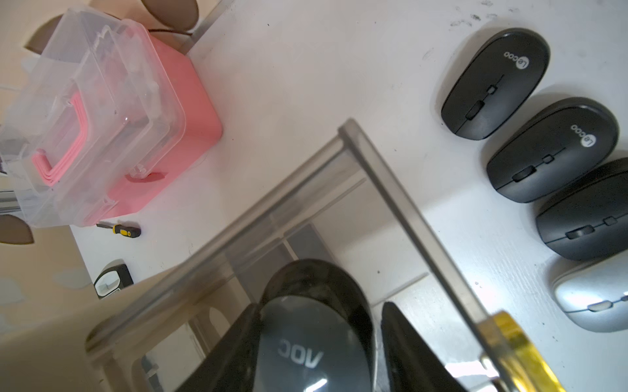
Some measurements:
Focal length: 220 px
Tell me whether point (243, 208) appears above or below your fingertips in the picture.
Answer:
above
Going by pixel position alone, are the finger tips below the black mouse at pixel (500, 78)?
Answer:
yes
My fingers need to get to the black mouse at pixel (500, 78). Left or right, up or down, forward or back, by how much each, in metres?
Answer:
right 0.160 m, then up 0.086 m, then forward 0.154 m
